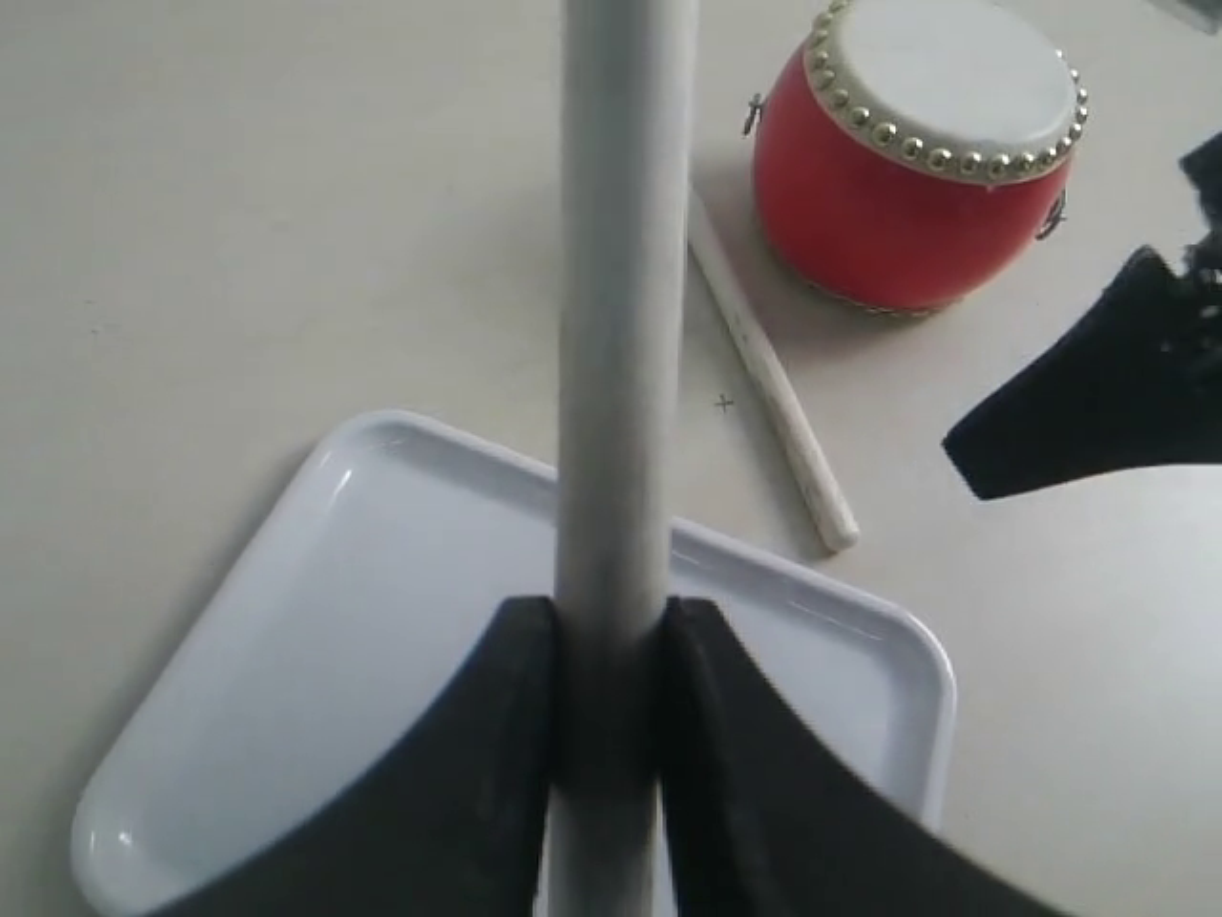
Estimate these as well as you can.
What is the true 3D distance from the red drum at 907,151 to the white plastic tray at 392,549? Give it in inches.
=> 10.1 in.
